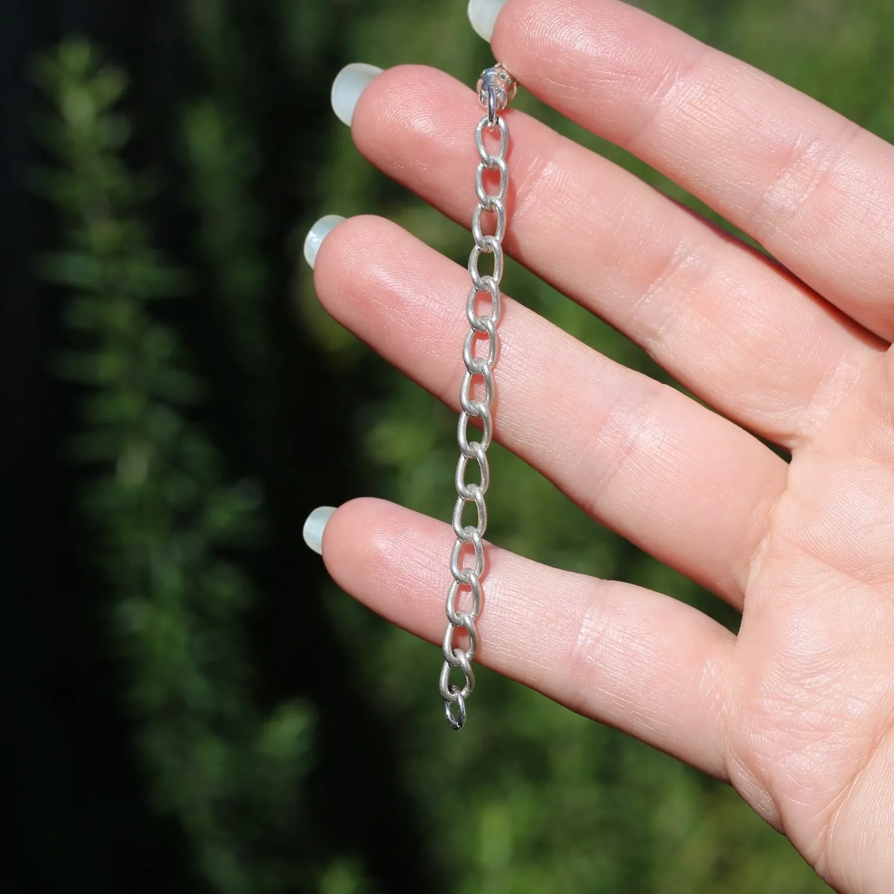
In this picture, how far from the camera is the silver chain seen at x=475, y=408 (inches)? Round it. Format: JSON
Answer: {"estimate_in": 7}
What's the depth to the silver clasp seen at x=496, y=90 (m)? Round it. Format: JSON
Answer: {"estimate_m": 0.18}
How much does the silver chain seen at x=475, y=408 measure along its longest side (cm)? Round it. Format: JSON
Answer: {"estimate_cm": 8}
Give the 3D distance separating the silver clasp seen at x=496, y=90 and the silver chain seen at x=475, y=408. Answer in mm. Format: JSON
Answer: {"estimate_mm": 38}
